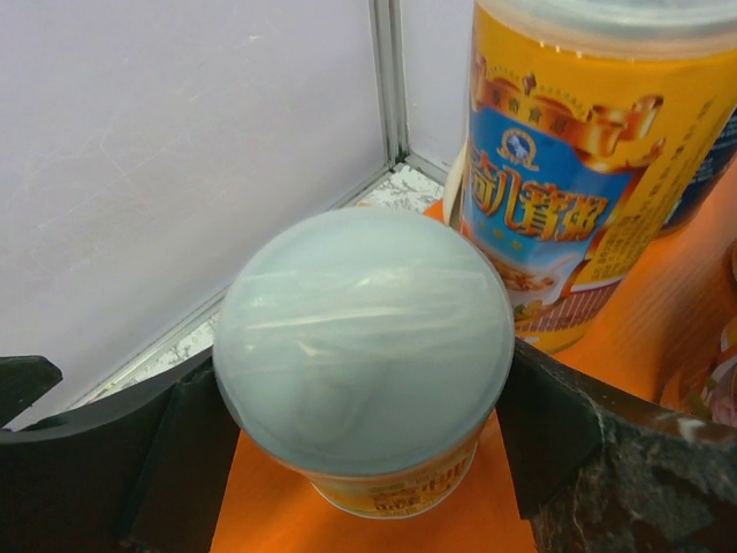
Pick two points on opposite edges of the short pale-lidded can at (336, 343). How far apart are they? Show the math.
Actual size ~ 7.1 cm
Opposite edges: (225, 298), (493, 408)
Size in the image = sqrt((493 - 225)**2 + (408 - 298)**2) = 290 px
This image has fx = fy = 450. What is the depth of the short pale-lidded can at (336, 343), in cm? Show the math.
Depth = focal length * actual size / size in the image = 450 * 7.1 / 290 = 11.0 cm
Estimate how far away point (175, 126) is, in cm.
50.2
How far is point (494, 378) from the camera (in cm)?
9.9
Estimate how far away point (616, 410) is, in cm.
8.0
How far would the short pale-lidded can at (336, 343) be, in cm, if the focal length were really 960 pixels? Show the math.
Depth = focal length * actual size / size in the image = 960 * 7.1 / 290 = 23.5 cm
